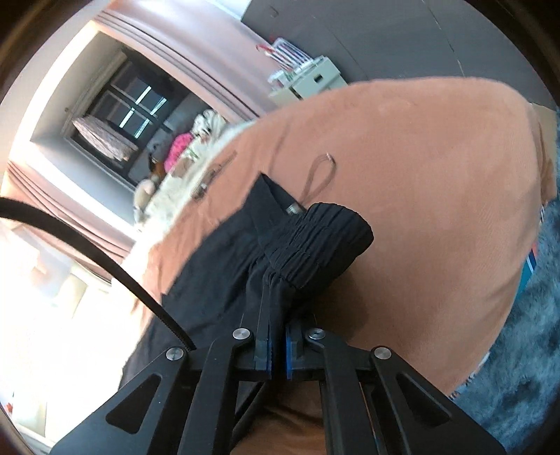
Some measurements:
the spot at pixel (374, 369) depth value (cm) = 6.1
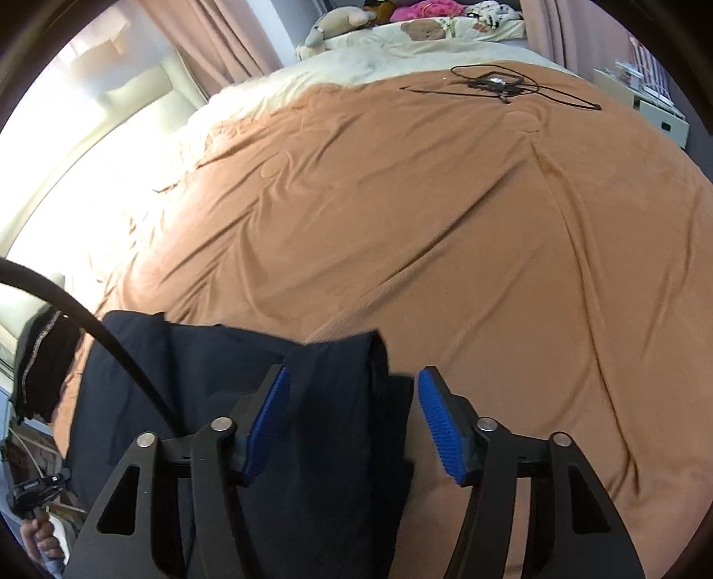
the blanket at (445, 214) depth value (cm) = 23.2
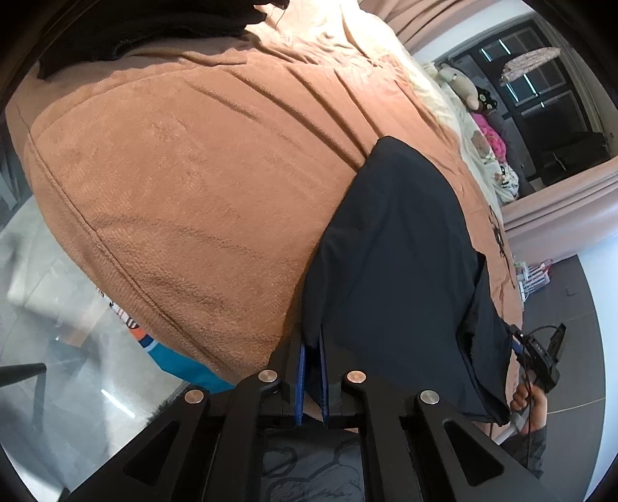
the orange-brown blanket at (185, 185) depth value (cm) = 10.7
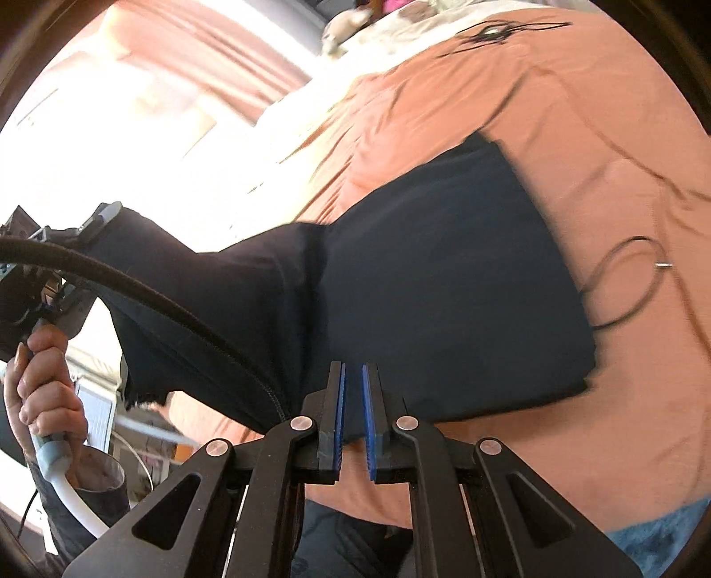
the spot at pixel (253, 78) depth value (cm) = 119.1
